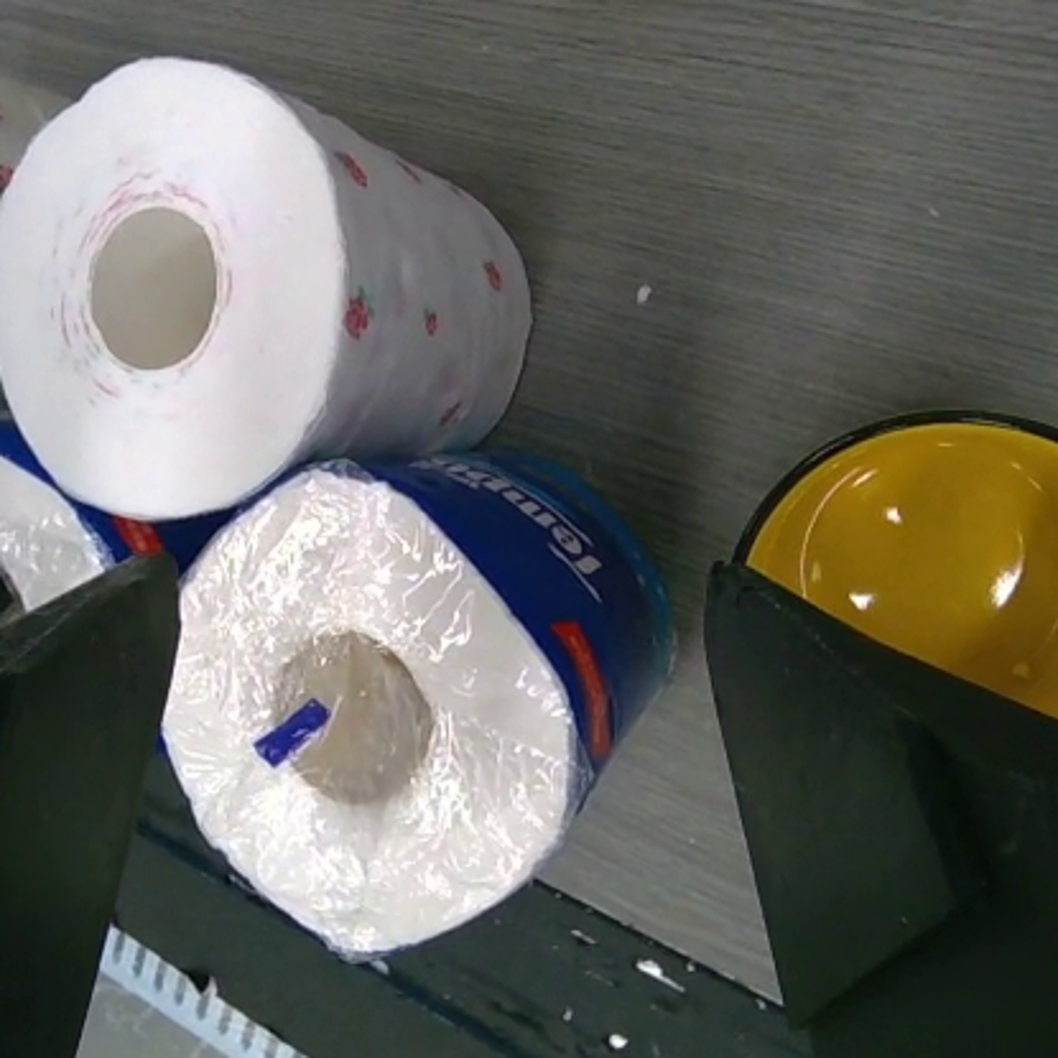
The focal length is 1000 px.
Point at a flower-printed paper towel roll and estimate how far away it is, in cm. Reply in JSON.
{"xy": [235, 291], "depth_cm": 22.4}
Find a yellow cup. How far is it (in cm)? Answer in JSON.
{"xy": [990, 546], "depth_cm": 26.1}
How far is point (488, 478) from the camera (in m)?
0.253
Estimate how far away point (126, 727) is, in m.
0.129
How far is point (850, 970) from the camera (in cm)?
9.5
